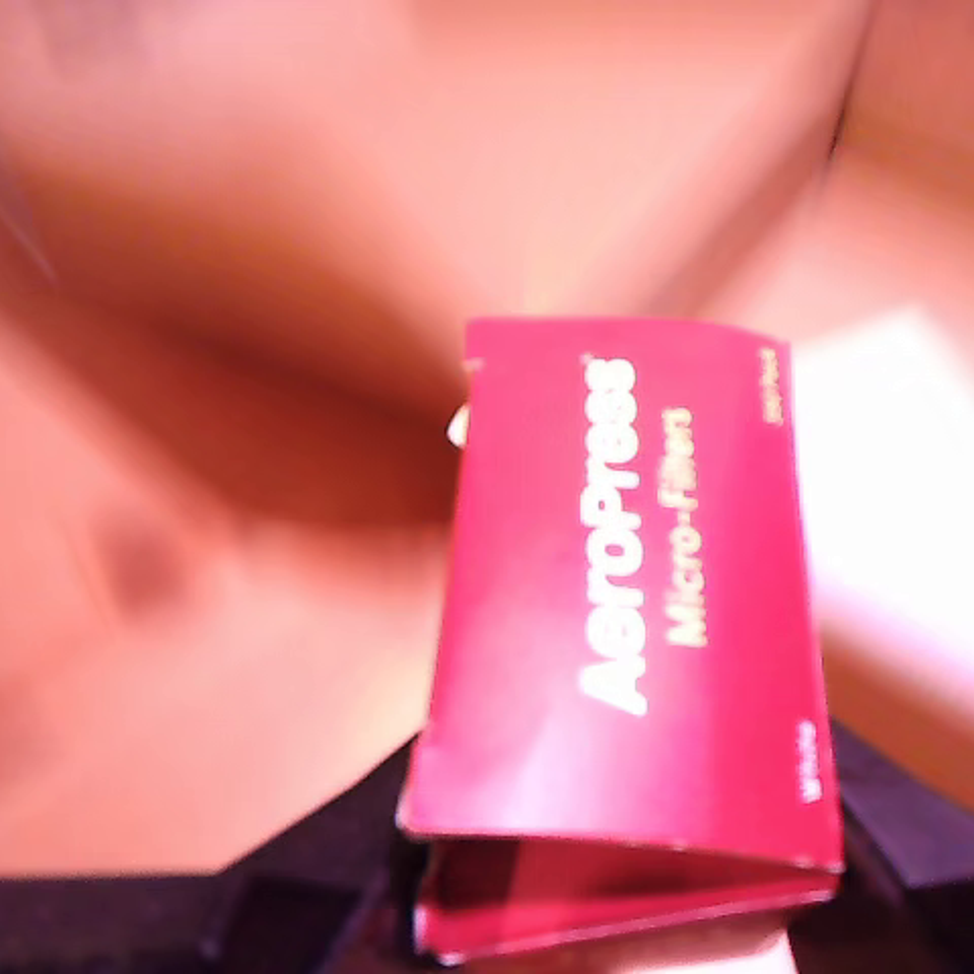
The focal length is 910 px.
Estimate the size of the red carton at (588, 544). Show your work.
Real span ≈ 6.1 cm
Edges: (564, 322), (632, 931)
Span in pixels = √((632 − 564)² + (931 − 322)²) = 613 px
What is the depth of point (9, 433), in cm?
30.2
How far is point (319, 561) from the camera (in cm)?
28.2
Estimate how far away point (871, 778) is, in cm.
9.3
